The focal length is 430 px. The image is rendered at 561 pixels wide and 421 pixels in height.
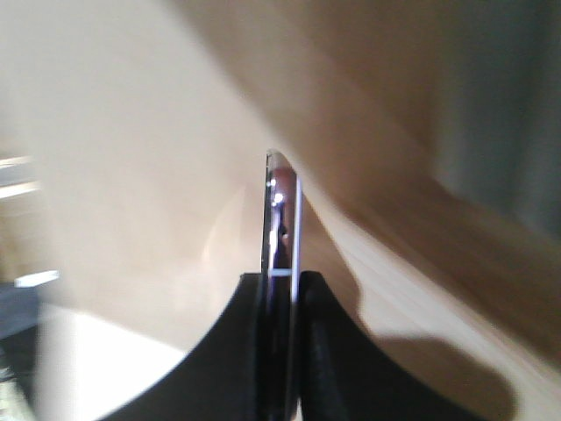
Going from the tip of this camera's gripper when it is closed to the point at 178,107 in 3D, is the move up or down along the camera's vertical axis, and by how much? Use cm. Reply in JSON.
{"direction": "up", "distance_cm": 8.5}

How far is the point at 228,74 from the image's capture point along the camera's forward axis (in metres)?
0.250

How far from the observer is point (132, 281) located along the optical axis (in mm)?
283

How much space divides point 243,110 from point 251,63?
0.126 feet

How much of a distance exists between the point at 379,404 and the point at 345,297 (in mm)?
197

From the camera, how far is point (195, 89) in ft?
0.843

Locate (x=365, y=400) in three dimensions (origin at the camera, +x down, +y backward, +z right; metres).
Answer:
(0.030, -0.065, 0.012)

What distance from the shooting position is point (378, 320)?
0.766 ft

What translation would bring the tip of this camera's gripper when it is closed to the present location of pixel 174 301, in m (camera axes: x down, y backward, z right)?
(0.034, -0.152, -0.066)

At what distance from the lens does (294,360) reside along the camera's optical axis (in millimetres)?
103

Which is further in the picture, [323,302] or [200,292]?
[200,292]

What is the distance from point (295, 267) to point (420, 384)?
0.044 metres

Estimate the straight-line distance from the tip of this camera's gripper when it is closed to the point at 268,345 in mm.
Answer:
20

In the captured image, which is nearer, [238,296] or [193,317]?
[238,296]

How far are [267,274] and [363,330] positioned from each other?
0.469 feet

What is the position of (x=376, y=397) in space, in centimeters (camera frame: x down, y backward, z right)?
(3.0, -6.6, 1.4)

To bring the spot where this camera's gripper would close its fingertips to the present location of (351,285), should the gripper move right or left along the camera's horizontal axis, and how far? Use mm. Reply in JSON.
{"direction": "right", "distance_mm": 41}

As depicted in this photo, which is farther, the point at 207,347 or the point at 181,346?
the point at 181,346

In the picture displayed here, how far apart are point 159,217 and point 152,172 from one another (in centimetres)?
3.0

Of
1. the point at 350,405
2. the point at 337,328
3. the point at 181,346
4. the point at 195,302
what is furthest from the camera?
the point at 195,302

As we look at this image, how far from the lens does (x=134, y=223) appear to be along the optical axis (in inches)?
10.67

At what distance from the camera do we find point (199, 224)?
0.949ft

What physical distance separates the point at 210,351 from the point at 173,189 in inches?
8.13

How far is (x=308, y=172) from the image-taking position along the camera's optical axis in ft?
0.963

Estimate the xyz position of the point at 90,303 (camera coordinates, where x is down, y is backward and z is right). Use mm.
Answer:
(66, -277, -120)

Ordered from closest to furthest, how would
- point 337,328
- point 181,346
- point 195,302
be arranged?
point 337,328, point 181,346, point 195,302

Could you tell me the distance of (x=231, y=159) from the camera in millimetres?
288
